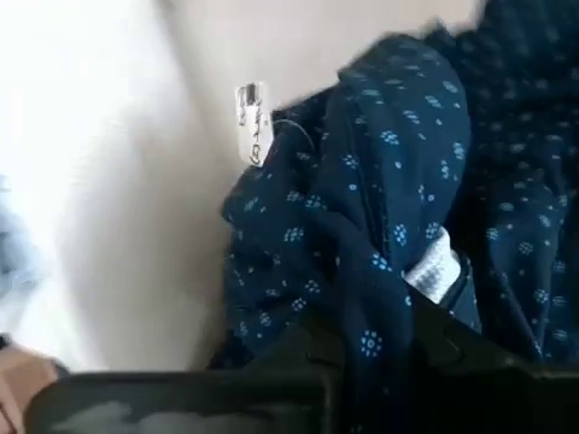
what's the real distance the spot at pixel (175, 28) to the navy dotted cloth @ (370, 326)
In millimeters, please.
approx. 334 mm
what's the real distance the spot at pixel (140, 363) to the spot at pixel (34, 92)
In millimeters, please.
approx. 239 mm
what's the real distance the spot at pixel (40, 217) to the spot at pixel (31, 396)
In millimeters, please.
approx. 178 mm
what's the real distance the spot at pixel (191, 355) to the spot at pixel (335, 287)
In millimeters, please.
approx. 316 mm
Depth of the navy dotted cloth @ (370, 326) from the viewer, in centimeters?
approx. 7.3 cm
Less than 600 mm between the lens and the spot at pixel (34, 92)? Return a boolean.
true
